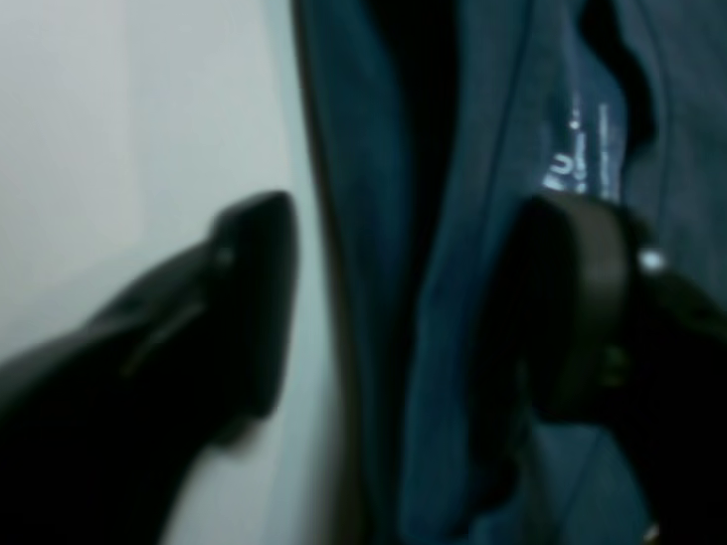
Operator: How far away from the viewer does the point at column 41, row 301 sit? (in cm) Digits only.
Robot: 9.4
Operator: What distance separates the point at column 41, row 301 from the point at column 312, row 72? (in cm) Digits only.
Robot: 6.5
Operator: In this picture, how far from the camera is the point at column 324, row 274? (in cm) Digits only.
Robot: 11.9
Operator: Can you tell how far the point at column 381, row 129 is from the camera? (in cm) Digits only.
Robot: 10.7
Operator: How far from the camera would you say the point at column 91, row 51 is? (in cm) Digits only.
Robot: 9.6
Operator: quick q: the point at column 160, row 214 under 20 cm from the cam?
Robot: yep
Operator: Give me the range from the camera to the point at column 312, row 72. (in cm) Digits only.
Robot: 11.2
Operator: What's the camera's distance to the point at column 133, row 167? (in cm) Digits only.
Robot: 10.1
